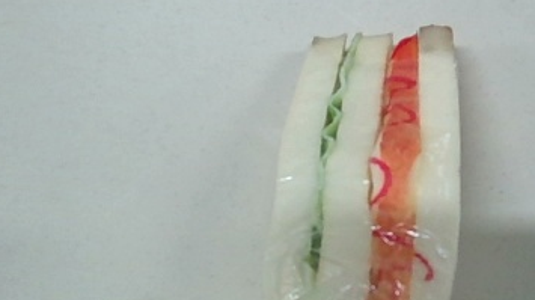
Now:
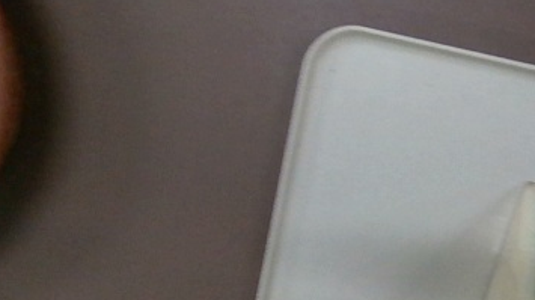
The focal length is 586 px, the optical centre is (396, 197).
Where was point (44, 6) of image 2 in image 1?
out of view
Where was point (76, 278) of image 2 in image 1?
out of view
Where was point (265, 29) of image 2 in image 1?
out of view
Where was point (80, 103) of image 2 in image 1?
out of view
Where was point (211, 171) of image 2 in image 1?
out of view
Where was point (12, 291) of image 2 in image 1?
out of view
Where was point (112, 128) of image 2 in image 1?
out of view
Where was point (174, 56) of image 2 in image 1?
out of view
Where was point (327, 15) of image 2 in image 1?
out of view
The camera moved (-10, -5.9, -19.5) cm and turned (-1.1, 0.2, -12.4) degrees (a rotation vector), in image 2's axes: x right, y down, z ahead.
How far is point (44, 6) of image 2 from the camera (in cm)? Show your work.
In image 1: out of view, so can't triangulate
Depth ≈ 40.3 cm
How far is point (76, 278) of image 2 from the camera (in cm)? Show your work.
In image 1: out of view, so can't triangulate
Depth ≈ 42.8 cm
